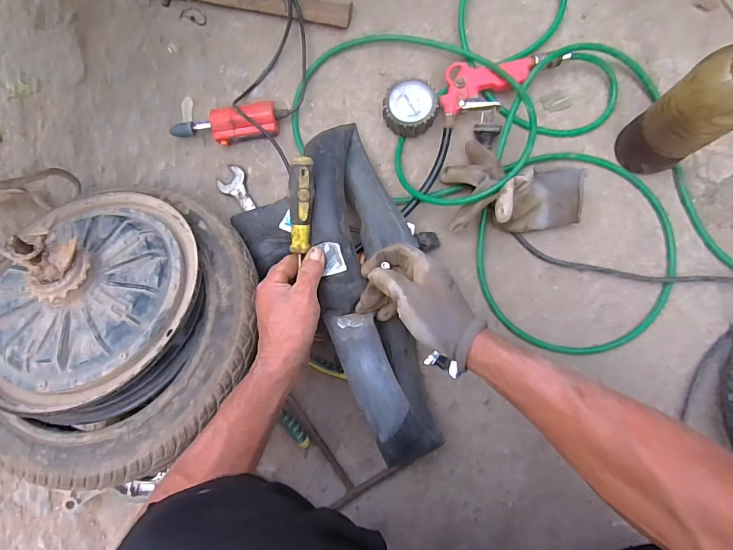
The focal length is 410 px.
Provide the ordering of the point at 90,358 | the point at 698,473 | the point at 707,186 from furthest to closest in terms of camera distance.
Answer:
the point at 707,186
the point at 90,358
the point at 698,473

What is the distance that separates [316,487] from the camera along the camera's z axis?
53.5 cm

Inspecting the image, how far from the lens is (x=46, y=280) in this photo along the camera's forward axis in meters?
0.38

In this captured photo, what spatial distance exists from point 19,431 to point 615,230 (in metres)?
0.73

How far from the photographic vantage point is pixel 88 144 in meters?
0.57

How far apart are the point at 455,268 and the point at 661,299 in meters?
0.26

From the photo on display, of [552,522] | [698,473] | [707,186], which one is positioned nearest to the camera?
[698,473]

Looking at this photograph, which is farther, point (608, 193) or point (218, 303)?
point (608, 193)

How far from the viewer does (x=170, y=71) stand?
1.944ft

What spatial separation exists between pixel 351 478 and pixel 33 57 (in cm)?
76.6

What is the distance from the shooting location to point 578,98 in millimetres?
590

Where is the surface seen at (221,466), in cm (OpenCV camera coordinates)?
(-12.7, 16.7, 35.1)

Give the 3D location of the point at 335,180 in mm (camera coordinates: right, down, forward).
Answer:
(-36, -105, 457)

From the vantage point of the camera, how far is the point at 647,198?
57.1 centimetres

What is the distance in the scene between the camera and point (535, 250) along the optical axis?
0.56 metres

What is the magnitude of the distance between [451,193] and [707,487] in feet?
1.24

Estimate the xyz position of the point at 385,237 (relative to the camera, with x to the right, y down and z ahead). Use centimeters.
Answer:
(2.1, -4.3, 47.7)

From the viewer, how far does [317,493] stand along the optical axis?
535 mm

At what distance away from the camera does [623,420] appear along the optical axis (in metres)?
0.33

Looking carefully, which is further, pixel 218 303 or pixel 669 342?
pixel 669 342

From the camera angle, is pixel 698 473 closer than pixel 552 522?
Yes

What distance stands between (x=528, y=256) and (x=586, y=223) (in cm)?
9.0

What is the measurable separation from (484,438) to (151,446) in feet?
1.29
